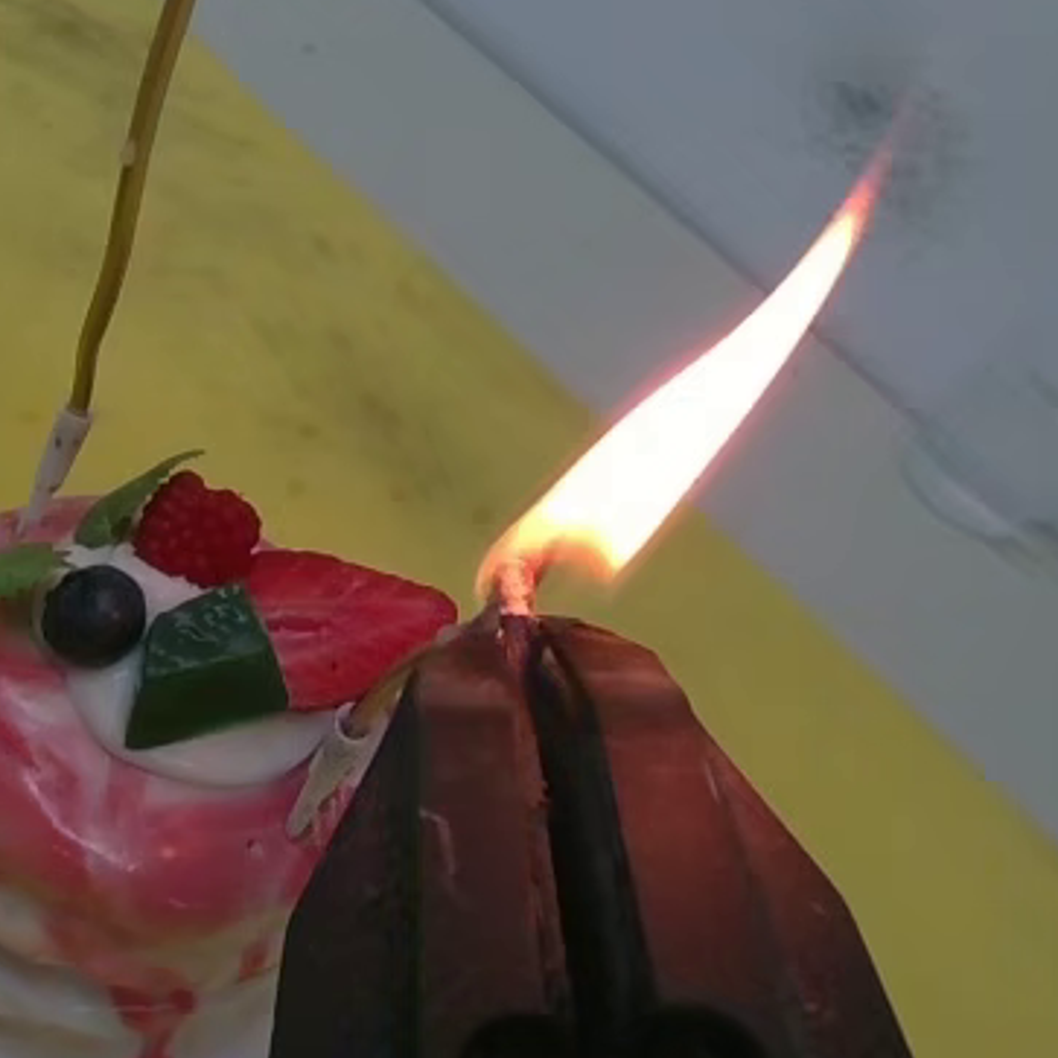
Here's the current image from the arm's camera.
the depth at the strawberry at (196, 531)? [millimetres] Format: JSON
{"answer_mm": 173}
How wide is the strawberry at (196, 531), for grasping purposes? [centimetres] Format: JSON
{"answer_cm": 1.7}
